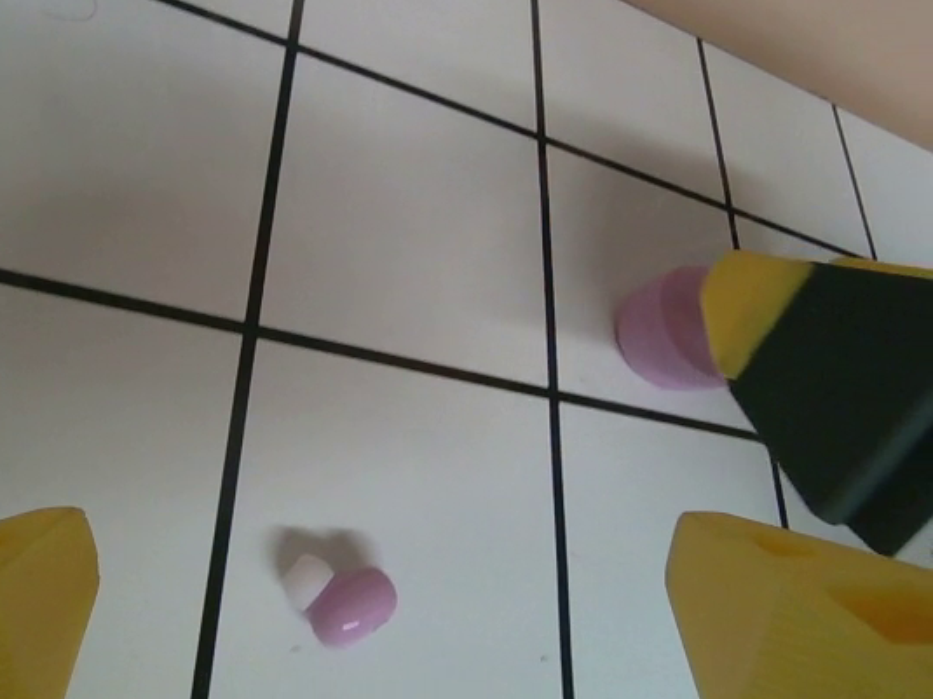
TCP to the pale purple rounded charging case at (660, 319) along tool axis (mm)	129
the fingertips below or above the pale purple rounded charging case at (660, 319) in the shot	below
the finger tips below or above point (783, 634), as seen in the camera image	above
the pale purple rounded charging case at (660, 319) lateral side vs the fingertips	right
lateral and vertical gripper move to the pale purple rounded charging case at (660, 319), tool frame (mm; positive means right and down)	92, 35
